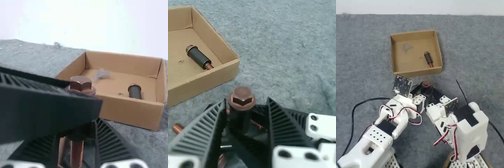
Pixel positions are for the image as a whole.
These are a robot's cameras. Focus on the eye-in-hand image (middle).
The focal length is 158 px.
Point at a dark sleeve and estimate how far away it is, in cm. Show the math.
Location: (239, 119)
Edges: (230, 106), (251, 112)
Apparent size = sqrt((251 - 230)^2 + (112 - 106)^2) = 22 px
Physical size ≈ 1.6 cm
Distance = focal length * physical size / apparent size = 158 * 1.6 / 22 = 11.5 cm
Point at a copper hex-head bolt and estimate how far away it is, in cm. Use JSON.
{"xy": [241, 98], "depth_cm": 10.7}
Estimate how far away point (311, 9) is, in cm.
42.8
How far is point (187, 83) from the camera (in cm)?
17.5
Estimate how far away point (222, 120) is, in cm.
11.1
